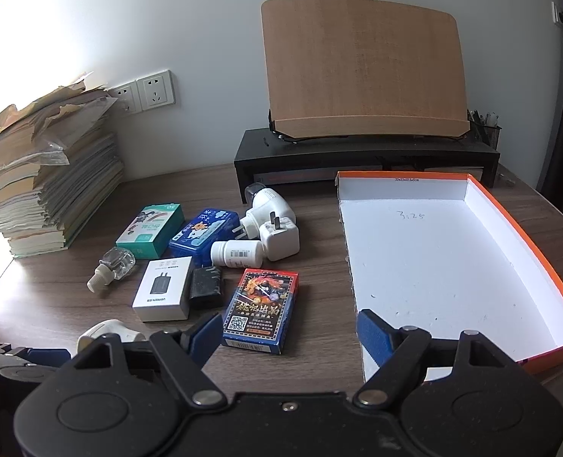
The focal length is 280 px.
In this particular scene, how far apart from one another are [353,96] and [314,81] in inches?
2.83

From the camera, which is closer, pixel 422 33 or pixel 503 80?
pixel 422 33

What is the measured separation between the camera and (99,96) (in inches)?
19.16

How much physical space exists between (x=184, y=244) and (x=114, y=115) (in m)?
0.473

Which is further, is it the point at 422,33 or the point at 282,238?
the point at 422,33

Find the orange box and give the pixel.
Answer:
(550, 273)

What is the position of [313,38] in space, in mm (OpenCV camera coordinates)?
(52, -335, 411)

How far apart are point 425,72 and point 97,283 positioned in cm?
63.4

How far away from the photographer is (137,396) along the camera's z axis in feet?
0.163

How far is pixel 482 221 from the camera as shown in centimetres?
35.1

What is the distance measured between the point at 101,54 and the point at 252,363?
2.364 feet

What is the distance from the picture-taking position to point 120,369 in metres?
0.062

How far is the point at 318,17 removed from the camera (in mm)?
395

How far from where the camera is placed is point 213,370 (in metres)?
0.222

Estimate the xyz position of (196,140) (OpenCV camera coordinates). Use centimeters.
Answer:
(-19.7, -20.6, 61.7)

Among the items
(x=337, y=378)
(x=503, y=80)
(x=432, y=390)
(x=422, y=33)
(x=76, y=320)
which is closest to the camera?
(x=432, y=390)

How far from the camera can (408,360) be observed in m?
0.067

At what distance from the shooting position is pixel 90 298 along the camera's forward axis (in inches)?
12.15
